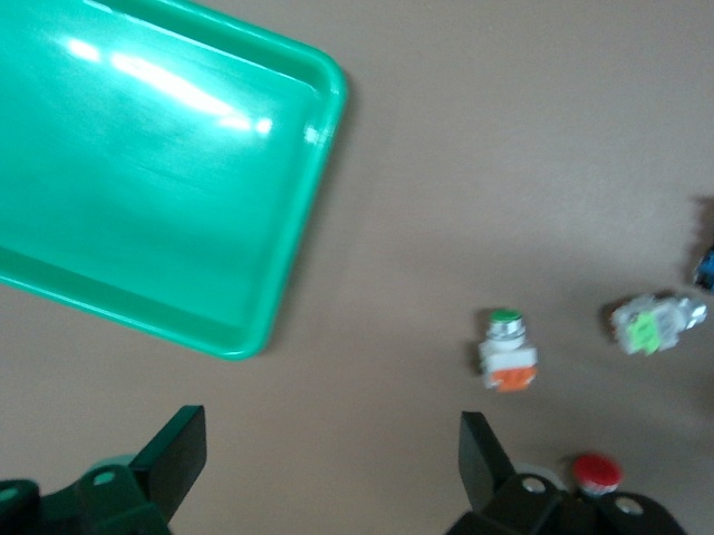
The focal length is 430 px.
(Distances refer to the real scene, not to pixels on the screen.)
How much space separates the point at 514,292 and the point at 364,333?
134mm

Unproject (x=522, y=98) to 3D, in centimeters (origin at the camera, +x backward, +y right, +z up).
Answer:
(-33.2, 12.5, 13.4)

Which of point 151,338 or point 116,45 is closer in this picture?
point 116,45

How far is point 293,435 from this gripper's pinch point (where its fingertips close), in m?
0.26

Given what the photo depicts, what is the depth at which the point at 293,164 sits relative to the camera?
1.130ft

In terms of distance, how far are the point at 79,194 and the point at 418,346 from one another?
31.2 cm

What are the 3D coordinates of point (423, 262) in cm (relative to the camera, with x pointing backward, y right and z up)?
(-36.4, 5.3, 0.8)

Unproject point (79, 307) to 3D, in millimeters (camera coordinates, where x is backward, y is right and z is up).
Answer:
(-351, -230, -28)

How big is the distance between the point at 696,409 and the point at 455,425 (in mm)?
221

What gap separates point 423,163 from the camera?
34.5 cm

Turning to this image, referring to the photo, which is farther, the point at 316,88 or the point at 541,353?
the point at 541,353

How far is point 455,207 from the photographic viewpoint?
35.3 cm

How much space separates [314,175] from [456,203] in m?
0.12

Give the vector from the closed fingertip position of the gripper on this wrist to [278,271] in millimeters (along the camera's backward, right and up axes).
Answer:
(-176, -54, 63)

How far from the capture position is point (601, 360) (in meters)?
0.38

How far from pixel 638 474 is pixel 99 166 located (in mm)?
556

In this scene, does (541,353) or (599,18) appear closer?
(599,18)

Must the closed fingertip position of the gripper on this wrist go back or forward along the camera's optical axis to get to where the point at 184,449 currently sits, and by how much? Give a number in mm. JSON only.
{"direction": "back", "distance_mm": 32}

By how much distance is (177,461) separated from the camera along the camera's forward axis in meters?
0.13

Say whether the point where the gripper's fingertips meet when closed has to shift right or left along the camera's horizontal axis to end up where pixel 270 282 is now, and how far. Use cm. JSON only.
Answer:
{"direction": "left", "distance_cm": 6.1}

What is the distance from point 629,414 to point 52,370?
0.53 m

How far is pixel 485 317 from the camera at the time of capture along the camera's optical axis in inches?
14.76

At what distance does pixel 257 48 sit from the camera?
31.5 centimetres

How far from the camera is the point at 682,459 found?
405mm

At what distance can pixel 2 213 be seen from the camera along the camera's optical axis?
1.175 ft
